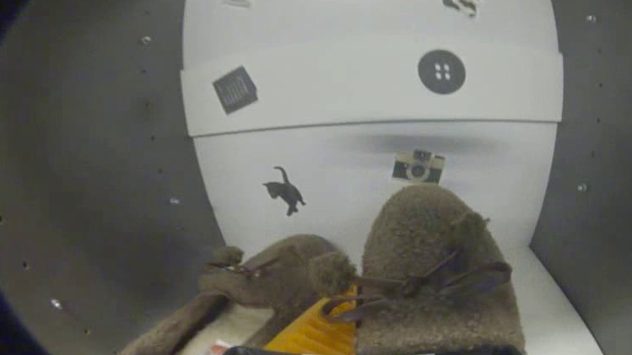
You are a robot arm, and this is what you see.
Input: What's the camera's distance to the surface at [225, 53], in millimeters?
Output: 214 mm
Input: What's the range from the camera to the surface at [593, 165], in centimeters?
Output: 12.7 cm
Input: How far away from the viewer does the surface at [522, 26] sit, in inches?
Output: 5.8 in
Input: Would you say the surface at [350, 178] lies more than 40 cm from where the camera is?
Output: No
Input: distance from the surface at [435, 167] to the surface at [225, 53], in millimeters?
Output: 217 mm
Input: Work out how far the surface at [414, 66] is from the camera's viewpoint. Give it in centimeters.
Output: 18.8 cm
